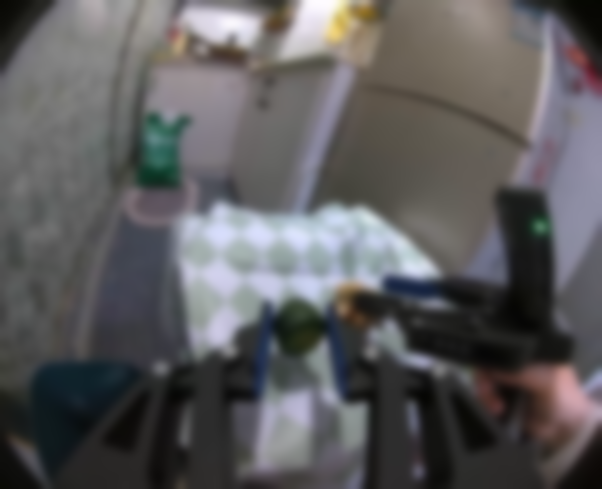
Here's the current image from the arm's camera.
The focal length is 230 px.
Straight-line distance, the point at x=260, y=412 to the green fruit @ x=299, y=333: 0.049 m.
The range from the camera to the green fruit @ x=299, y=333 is 0.114 m.
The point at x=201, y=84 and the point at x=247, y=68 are 0.268 m apart.
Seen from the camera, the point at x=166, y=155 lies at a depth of 1.021 m.
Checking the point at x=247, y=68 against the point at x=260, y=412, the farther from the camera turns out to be the point at x=247, y=68.
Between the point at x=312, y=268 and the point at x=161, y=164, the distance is 1.200 m.
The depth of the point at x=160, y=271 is 0.679 m.
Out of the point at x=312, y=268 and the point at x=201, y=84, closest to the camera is the point at x=312, y=268.
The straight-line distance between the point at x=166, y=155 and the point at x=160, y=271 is 0.714 m.
